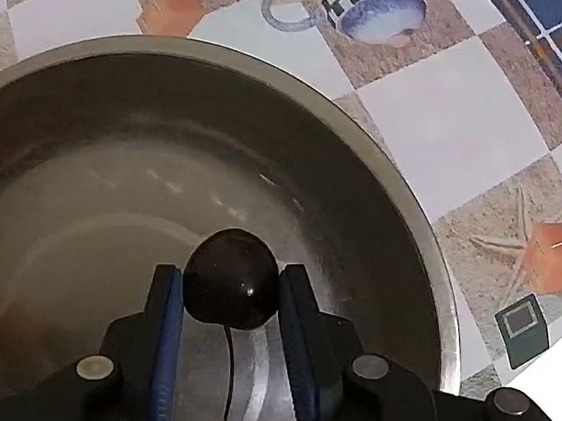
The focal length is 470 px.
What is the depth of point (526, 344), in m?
0.145
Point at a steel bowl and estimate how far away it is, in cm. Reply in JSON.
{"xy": [83, 168], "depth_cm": 18.9}
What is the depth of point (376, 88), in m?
0.186
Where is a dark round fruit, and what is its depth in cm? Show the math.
Pixel: (233, 269)
Edge pixels: (230, 228), (230, 327)
Size in pixels = 327 − 228 = 99 px
Real size ≈ 2.7 cm
Depth = focal length × real size ÷ size in pixels = 470 × 2.7 ÷ 99 = 12.8 cm
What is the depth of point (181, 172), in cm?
18.4
